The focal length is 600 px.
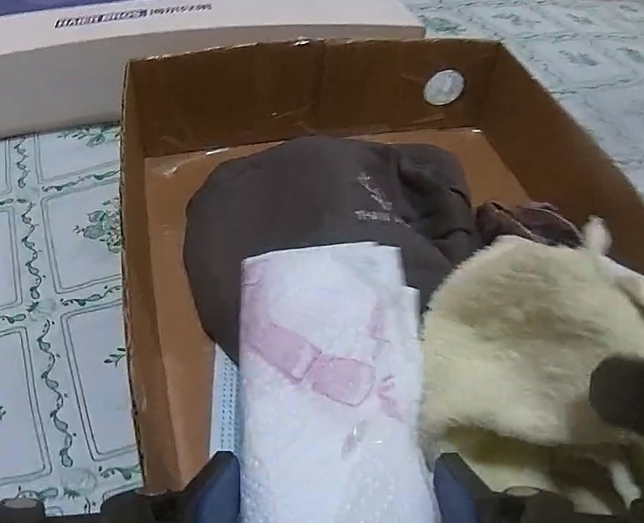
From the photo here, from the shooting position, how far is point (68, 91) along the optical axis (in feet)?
1.06

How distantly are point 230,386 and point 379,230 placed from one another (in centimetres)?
8.3

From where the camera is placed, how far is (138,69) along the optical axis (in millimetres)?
284

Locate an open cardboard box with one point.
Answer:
[132, 212]

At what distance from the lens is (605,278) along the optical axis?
164 millimetres

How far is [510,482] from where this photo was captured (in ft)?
0.57

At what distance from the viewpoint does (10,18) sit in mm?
329

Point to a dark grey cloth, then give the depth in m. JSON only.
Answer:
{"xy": [340, 197], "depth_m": 0.234}

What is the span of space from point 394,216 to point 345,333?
0.07 meters

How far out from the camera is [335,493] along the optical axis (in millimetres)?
141

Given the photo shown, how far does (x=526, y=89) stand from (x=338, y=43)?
10.7 cm

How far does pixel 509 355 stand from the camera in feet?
0.57

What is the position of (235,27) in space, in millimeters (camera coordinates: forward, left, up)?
(326, 50, 136)

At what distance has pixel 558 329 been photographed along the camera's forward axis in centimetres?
16.4

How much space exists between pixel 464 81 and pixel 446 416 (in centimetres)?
24.1

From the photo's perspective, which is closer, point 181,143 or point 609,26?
point 181,143

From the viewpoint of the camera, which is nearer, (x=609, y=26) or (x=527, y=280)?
(x=527, y=280)

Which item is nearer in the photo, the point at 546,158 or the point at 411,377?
the point at 411,377

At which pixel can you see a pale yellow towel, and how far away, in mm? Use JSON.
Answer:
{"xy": [547, 341], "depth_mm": 166}

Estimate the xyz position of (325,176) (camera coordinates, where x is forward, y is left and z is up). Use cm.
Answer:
(24.6, -0.1, 3.5)
